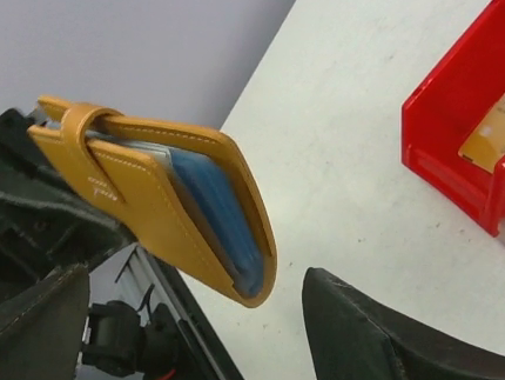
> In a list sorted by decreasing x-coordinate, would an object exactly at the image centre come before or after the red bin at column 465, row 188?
after
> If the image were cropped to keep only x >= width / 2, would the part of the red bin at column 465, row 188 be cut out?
no
